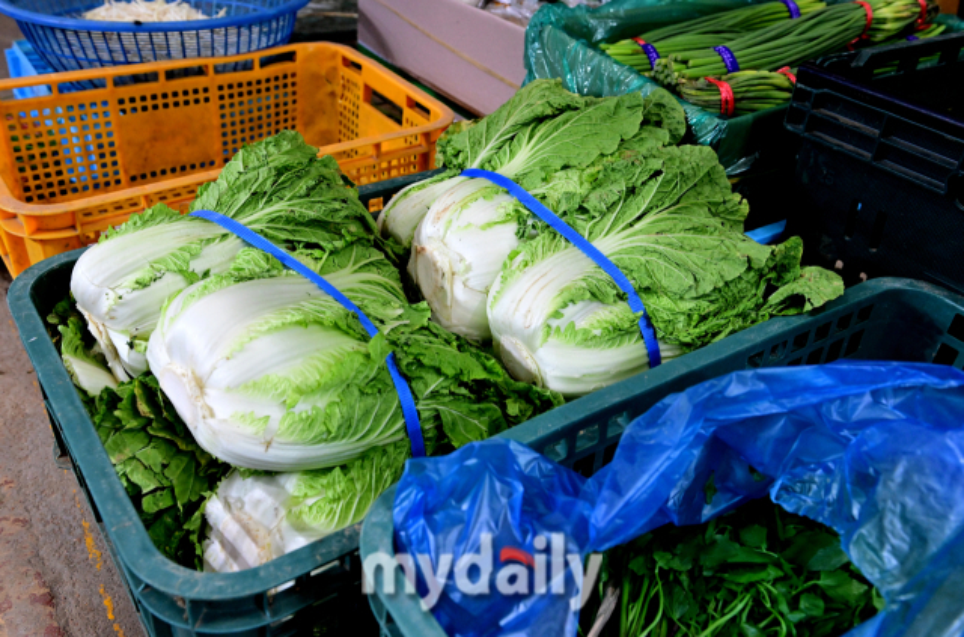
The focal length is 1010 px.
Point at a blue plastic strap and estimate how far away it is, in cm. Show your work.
Position in the image: (339, 298)
Edges: (213, 211), (424, 455)
Size in the image = sqrt((424 - 213)**2 + (455 - 211)**2) = 323 px
Physical size ~ 27.4 cm
Distance from the camera = focal length * physical size / size in the image = 1010 * 27.4 / 323 = 85.7 cm
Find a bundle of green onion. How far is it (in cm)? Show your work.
Position in the image: (740, 92)
Edges: (680, 95), (793, 89)
Size in the image = sqrt((793 - 680)**2 + (95 - 89)**2) = 113 px
Physical size ~ 14.5 cm
Distance from the camera = focal length * physical size / size in the image = 1010 * 14.5 / 113 = 129.6 cm
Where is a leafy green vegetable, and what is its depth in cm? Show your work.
Position in the image: (320, 366)
Edges: (151, 345), (558, 396)
Size in the image = sqrt((558 - 151)**2 + (396 - 345)**2) = 410 px
Physical size ~ 33.8 cm
Distance from the camera = focal length * physical size / size in the image = 1010 * 33.8 / 410 = 83.3 cm
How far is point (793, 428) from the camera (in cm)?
76.0
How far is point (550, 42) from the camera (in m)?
1.43
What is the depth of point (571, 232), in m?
0.98
